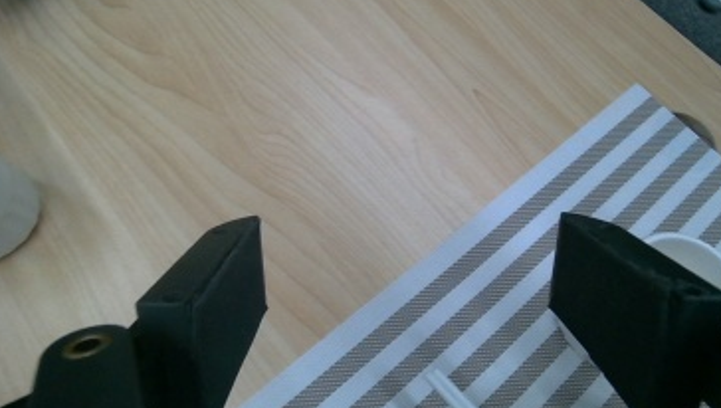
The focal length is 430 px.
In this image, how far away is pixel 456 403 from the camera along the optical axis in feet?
0.65

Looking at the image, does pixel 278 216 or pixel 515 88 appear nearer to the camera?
pixel 278 216

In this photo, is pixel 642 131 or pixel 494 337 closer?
pixel 494 337

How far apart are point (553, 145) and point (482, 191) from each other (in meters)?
0.07

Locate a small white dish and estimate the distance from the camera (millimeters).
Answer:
(698,258), 206 millimeters

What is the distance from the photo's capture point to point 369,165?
28.3 centimetres

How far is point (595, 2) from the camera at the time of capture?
354 mm

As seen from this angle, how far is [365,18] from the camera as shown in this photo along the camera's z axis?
32.9 centimetres

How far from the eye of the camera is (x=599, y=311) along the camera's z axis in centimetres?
8.0

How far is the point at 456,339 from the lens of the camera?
245 millimetres

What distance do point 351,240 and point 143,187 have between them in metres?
0.13

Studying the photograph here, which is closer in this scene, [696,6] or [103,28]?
[103,28]

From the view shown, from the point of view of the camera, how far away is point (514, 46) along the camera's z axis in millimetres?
329

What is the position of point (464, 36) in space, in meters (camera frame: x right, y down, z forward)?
(0.080, -0.128, 0.329)

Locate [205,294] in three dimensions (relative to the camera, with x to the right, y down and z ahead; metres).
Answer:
(-0.025, 0.015, 0.070)

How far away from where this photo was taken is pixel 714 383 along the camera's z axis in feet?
0.21

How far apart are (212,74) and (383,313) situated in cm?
19.9

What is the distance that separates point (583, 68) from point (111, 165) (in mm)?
340
